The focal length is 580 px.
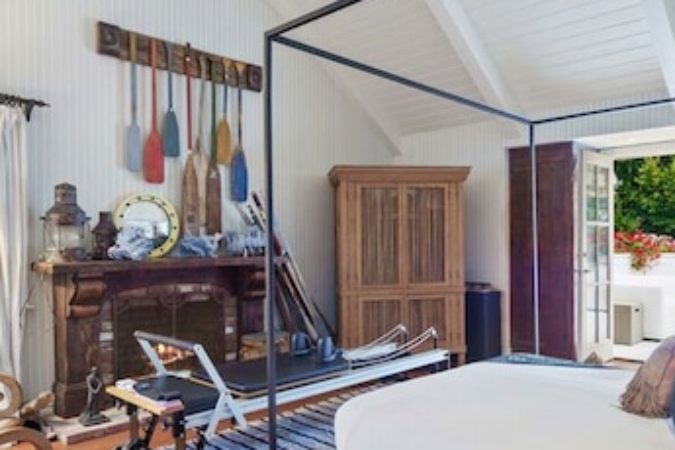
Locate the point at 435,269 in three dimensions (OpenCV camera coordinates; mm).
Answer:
(907, 411, 5268)

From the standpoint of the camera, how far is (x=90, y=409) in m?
3.75

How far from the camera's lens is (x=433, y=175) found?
530 cm

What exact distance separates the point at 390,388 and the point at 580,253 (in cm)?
345

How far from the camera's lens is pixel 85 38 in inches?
168

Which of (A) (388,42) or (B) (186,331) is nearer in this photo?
(B) (186,331)

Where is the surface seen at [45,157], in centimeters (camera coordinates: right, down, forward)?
(-191, -43, 407)

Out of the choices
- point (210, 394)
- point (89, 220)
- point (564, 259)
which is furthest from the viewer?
point (564, 259)

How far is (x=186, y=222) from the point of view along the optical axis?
4.66 meters

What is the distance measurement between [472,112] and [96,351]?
12.8 ft

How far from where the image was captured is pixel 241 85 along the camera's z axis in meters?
5.13

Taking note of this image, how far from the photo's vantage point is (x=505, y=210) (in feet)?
18.3

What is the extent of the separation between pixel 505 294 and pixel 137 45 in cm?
382

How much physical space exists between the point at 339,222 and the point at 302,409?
6.03 feet

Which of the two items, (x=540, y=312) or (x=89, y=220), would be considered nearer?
(x=89, y=220)

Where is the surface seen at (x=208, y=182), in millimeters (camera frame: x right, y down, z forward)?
(-1019, -323, 4823)

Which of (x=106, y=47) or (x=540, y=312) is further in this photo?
(x=540, y=312)

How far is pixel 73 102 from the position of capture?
421 cm

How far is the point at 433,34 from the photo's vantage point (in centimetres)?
507

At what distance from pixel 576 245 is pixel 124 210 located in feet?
12.6

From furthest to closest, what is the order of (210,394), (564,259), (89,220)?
(564,259)
(89,220)
(210,394)

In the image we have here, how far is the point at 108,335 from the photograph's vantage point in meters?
4.02

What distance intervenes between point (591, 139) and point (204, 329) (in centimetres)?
371
